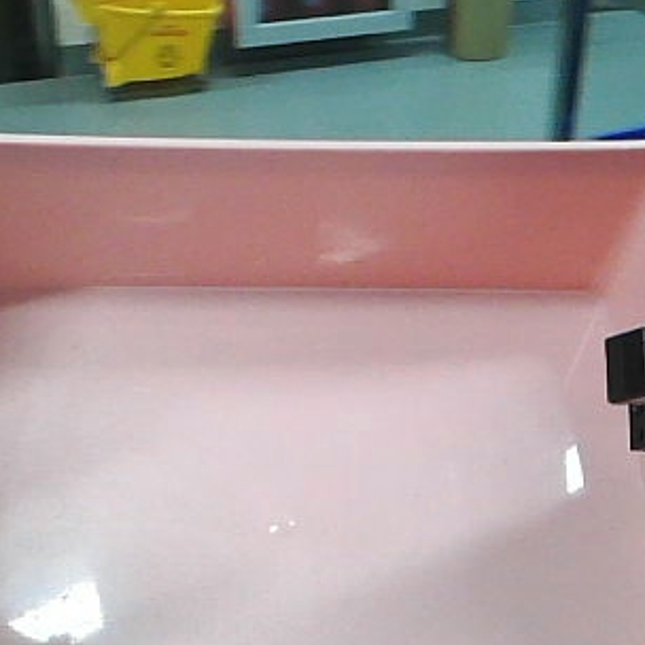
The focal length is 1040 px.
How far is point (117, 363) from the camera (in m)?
0.450
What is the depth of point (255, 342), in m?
0.461
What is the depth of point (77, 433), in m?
0.432
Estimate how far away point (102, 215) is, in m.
0.430
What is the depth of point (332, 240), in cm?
45.3
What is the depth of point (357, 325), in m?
0.472
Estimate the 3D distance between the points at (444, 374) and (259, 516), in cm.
10.1
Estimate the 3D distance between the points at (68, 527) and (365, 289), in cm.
16.3
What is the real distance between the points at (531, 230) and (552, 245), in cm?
1.6
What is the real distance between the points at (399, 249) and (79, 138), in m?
0.146
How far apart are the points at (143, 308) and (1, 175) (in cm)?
9.3
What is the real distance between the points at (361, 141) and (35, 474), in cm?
18.8
